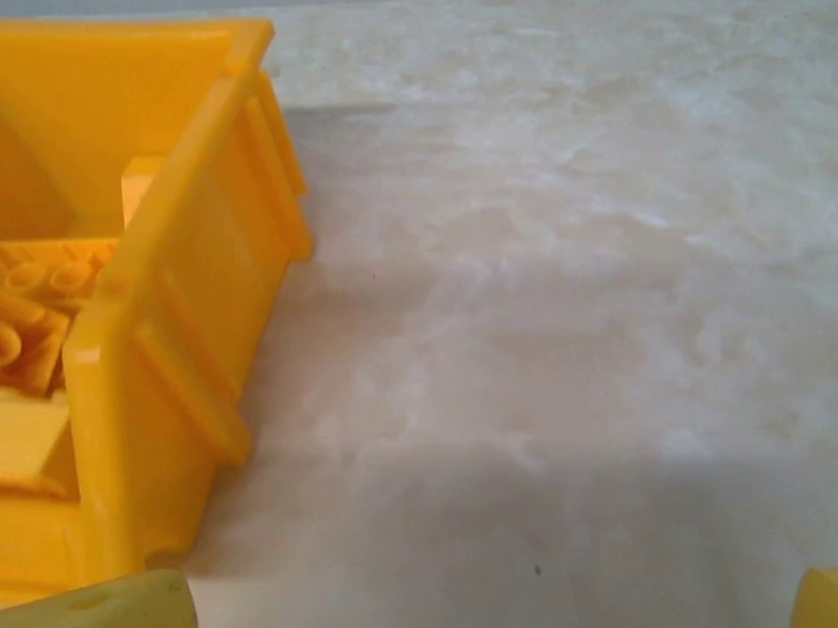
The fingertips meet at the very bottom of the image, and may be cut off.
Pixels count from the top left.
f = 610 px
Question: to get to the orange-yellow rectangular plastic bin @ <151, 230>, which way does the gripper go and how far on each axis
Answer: 7.9 centimeters left / 4.0 centimeters up / 7.2 centimeters forward

